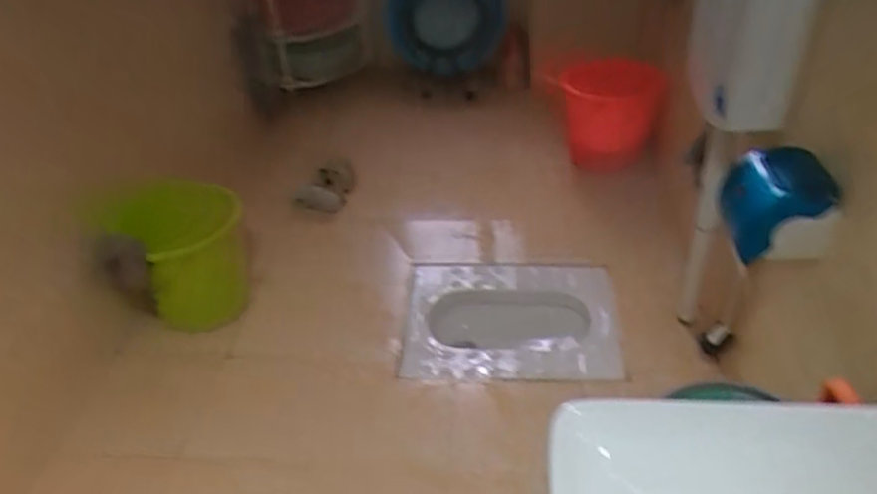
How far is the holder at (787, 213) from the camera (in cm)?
103.4
